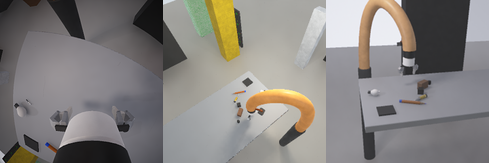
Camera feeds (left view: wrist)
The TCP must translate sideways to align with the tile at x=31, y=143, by 0.27 m to the left.
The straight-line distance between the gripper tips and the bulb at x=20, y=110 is 0.23 m.
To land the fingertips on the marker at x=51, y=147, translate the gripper 0.15 m to the left, 0.20 m down and 0.03 m forward.
